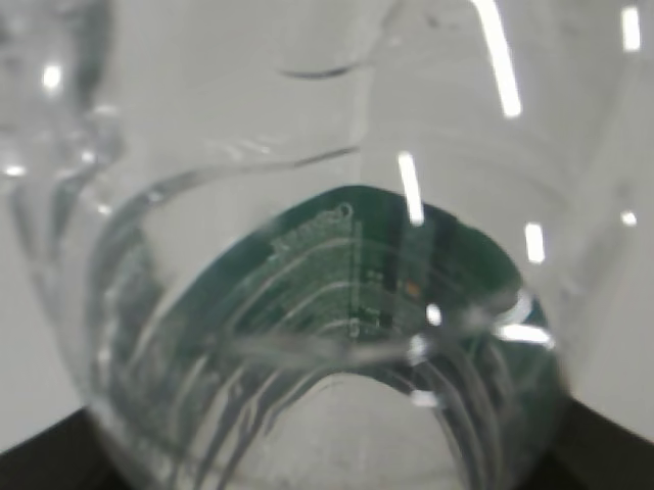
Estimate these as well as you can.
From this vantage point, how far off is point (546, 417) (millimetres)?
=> 76 mm
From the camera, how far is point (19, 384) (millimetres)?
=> 350 mm
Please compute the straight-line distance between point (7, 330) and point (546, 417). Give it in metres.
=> 0.376 m
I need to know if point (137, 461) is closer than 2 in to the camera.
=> no
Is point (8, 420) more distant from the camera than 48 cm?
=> no
